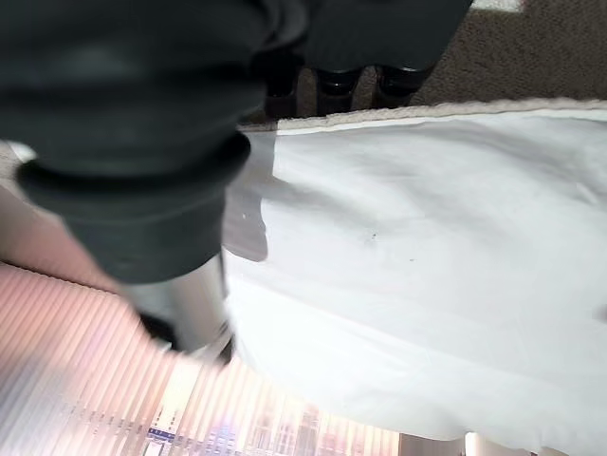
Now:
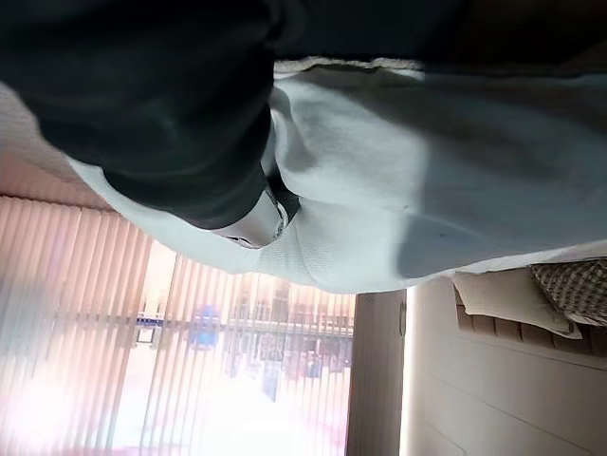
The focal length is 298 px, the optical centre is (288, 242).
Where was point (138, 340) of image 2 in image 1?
[145, 455]
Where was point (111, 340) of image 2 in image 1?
[117, 450]
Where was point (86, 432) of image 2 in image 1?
out of view
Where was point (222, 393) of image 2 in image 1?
out of view
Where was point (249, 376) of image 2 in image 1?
out of view
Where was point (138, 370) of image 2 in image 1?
out of view
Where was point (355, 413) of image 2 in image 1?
out of view
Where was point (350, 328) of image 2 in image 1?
out of view
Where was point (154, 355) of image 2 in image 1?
out of view
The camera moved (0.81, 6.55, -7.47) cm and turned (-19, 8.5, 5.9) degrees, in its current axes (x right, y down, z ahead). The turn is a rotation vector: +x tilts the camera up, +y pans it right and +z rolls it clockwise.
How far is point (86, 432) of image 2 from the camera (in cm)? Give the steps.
In image 1: out of view, so can't triangulate
Depth ≈ 168.2 cm
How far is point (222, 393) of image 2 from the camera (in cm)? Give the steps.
In image 1: out of view, so can't triangulate
Depth ≈ 179.9 cm
